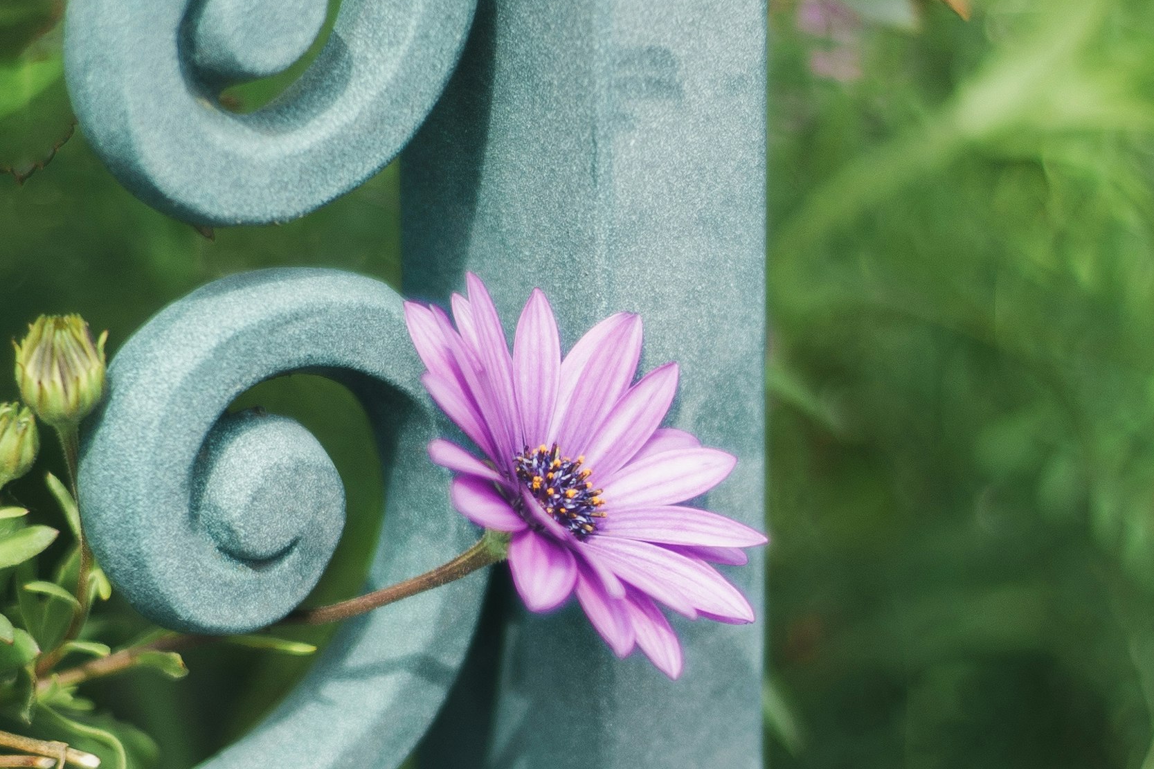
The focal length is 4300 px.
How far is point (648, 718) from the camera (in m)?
0.654
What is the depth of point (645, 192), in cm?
62.7
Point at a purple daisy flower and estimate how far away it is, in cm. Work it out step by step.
Location: (581, 471)
Endpoints: (453, 303), (700, 618)
Apparent size = sqrt((700 - 453)^2 + (618 - 303)^2) = 400 px
True size ≈ 5.6 cm
Depth = focal length * true size / apparent size = 4300 * 5.6 / 400 = 60.2 cm
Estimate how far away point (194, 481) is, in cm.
59.4
